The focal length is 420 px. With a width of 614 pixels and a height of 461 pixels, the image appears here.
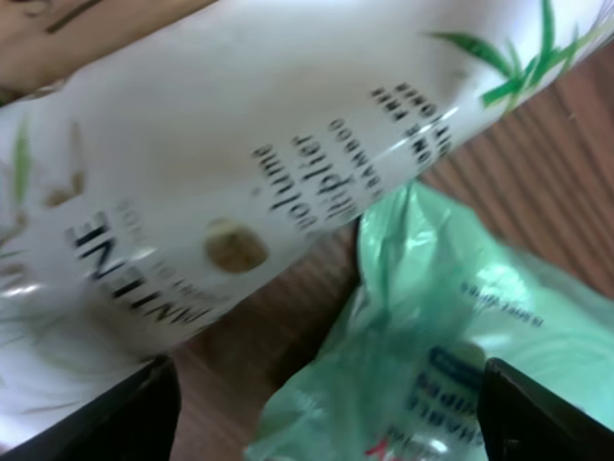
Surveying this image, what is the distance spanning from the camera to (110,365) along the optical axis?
0.077 metres

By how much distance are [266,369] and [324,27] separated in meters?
0.088

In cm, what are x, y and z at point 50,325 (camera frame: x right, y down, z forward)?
(-4.1, 1.5, 6.7)

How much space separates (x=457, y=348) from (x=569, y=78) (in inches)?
3.22

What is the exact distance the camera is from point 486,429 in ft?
0.293

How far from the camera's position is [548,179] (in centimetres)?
11.8

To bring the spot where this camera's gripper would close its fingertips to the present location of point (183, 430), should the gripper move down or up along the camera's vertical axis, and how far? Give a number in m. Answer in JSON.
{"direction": "down", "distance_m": 0.021}

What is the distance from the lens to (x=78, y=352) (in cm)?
7.1

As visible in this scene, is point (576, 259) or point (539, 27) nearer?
point (539, 27)

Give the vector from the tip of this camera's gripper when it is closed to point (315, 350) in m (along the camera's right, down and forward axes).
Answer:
(-0.002, -0.001, 0.022)

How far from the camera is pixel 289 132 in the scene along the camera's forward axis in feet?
0.207

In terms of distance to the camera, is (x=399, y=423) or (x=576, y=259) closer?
(x=399, y=423)

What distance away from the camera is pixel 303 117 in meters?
0.063

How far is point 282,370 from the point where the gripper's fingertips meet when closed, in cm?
2.5

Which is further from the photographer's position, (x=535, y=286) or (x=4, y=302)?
(x=535, y=286)

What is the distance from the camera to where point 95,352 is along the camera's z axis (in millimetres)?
72

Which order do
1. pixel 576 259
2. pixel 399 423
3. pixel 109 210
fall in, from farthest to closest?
pixel 576 259 > pixel 399 423 > pixel 109 210

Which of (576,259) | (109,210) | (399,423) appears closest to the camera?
(109,210)

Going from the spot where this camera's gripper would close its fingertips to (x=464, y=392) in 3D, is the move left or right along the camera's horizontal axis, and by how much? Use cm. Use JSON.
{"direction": "right", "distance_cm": 3.5}

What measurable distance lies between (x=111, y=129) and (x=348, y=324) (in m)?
0.073

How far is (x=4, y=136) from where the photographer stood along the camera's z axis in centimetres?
7.0

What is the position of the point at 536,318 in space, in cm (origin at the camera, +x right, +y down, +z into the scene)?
(6.2, 2.4, 10.8)

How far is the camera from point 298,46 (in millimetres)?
68

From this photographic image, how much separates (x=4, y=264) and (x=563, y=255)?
0.137 metres

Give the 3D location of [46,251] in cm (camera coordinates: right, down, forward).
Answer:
(-3.8, 0.3, 6.2)

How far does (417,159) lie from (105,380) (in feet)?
0.231

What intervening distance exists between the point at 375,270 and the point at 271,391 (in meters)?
0.045
